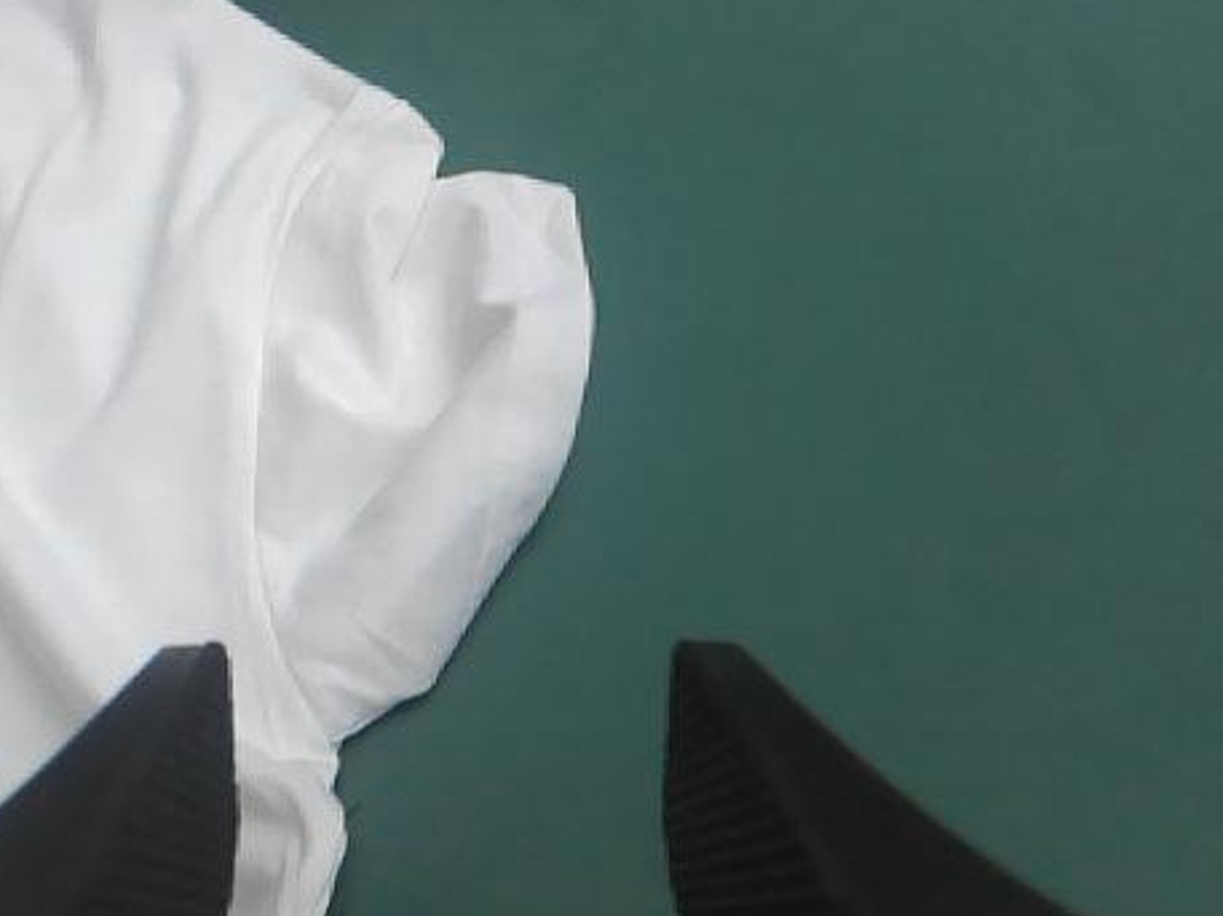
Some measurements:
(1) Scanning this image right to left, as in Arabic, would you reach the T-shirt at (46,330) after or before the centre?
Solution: After
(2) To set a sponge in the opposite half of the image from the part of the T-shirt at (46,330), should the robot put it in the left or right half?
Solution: Right
